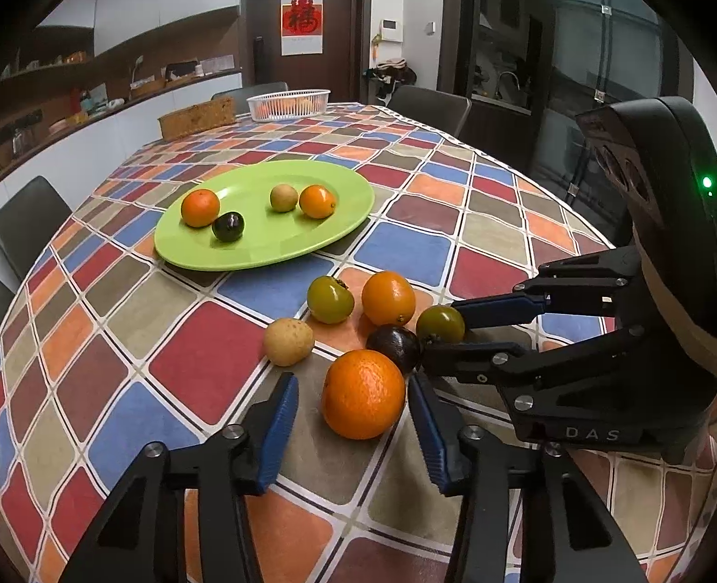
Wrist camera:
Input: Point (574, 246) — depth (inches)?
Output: 10.5 in
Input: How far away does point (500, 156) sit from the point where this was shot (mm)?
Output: 2006 mm
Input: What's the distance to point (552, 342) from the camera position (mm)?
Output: 165 mm
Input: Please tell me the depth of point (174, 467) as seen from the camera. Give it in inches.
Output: 2.3 in
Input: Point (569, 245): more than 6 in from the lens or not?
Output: Yep
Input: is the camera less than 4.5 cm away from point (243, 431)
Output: Nope
